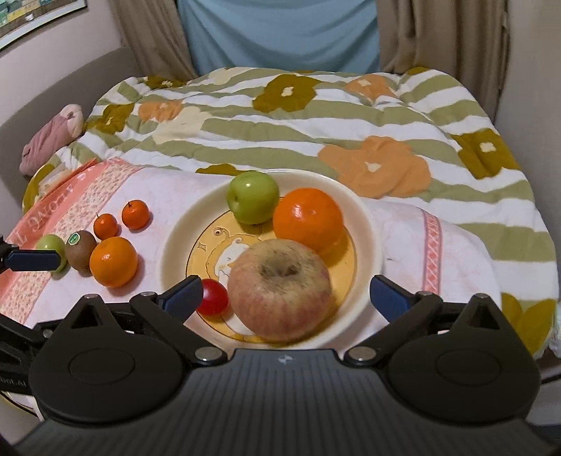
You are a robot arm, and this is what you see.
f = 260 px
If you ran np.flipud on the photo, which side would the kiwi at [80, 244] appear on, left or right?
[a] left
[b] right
a
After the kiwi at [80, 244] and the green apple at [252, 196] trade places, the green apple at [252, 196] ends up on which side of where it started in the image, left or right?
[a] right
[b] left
b
